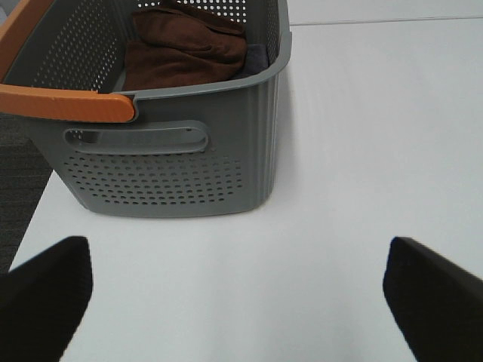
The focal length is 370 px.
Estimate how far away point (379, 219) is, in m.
0.379
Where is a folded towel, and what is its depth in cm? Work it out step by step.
Pixel: (184, 49)
Edges: (126, 48), (245, 38)
Size in the image = √((245 − 126)² + (48 − 38)²) = 119 px
True size ≈ 17.2 cm
Depth = focal length × true size ÷ size in the image = 370 × 17.2 ÷ 119 = 53.5 cm
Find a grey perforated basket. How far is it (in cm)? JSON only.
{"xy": [173, 173], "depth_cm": 32.8}
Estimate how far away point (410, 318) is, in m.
0.106
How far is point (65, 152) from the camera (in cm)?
31.1
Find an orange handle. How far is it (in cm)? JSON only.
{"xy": [68, 101], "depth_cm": 25.2}
